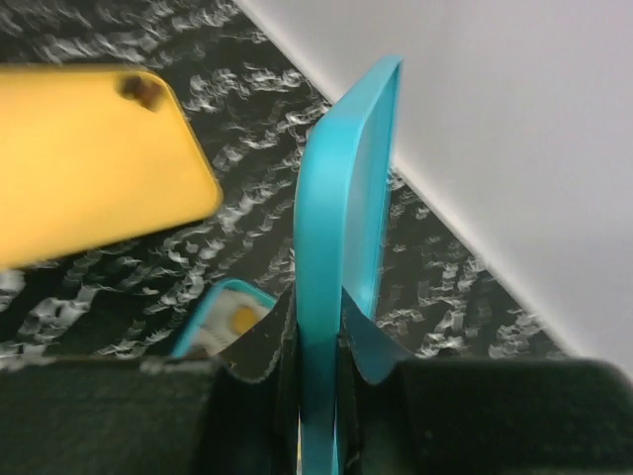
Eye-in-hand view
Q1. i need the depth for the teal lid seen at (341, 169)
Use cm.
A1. 8.7 cm

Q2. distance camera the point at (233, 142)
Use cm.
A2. 53.9 cm

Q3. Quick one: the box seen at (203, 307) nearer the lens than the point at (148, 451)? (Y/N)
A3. N

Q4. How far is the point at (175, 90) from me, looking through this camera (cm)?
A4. 52.8 cm

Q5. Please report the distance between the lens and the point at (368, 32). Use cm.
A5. 60.5 cm

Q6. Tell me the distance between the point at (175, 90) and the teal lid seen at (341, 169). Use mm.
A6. 522 mm

